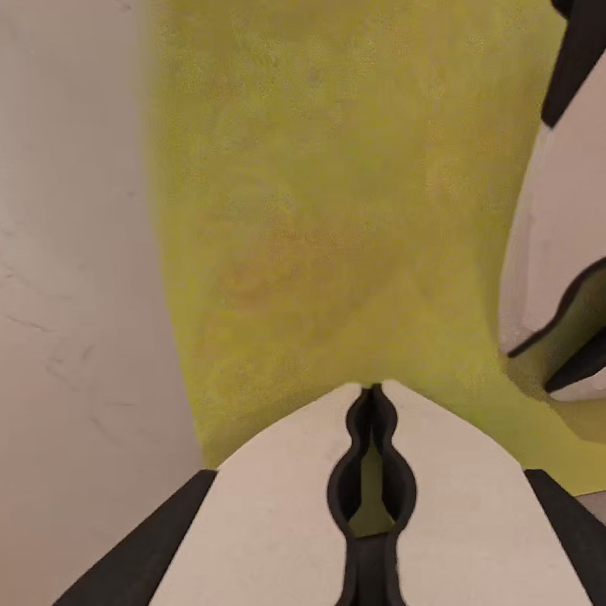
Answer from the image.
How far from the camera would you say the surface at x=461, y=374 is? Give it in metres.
The depth is 0.139 metres.
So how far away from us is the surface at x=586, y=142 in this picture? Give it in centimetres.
9.5 centimetres or so.
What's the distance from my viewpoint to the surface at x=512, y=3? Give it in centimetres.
Its depth is about 17.8 centimetres.
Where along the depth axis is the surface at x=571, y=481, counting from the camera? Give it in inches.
Roughly 4.7 inches from the viewpoint.
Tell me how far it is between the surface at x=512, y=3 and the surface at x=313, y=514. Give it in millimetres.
That's roughly 170 millimetres.
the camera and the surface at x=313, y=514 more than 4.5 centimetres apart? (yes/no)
Yes.
